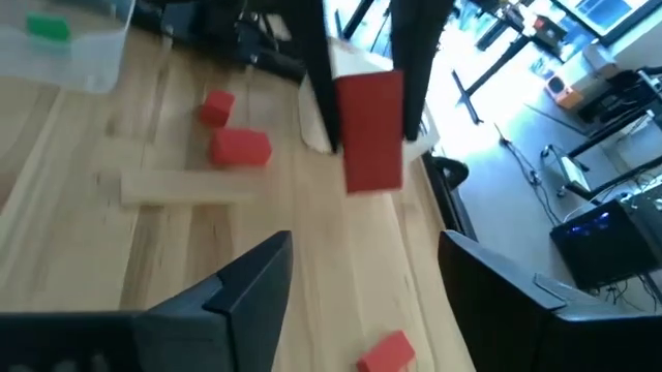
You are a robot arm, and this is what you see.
If a text caption were centered exactly between the red block @ column 240, row 146 and the green block @ column 47, row 26, on which side of the caption would the red block @ column 240, row 146 be: right or left?
A: left
B: right
B
If the camera image is displayed rotated a half-turn, which side, left or right, would the green block @ column 47, row 26 be on relative to the small plain-wood block @ column 152, row 187?
A: left
B: right
B
